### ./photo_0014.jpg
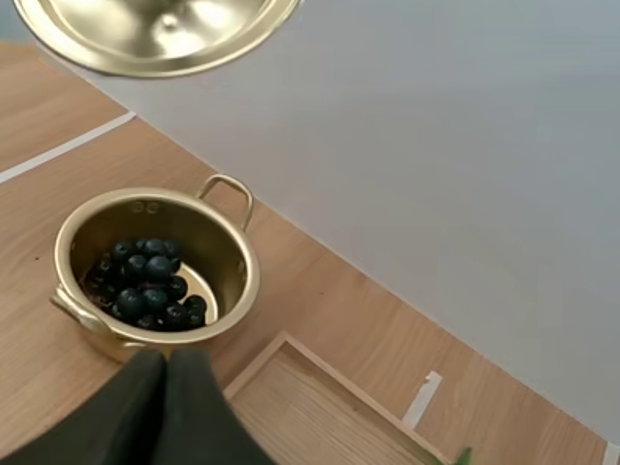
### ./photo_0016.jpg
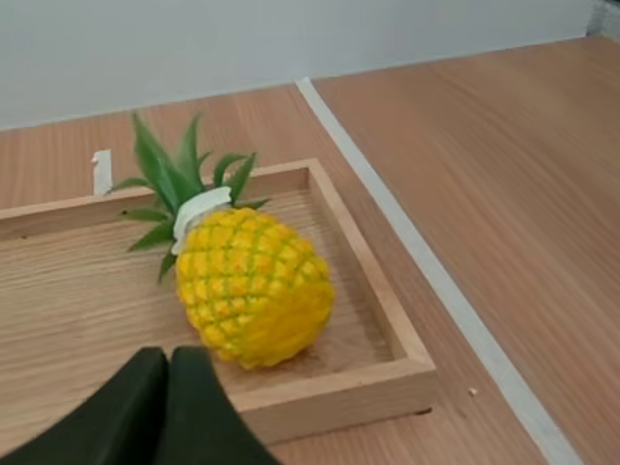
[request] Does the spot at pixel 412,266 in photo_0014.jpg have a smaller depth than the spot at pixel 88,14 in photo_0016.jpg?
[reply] No
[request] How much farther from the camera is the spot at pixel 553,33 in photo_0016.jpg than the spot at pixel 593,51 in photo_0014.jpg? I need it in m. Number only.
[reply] 0.097
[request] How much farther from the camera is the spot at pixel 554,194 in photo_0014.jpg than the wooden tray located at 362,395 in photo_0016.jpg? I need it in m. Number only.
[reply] 0.276
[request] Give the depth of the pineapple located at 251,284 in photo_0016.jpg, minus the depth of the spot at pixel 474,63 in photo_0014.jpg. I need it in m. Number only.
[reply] -0.264
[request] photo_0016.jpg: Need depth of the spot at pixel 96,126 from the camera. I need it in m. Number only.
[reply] 0.445
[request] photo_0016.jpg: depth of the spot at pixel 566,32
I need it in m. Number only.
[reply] 0.545
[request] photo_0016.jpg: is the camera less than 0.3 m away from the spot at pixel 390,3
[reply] No
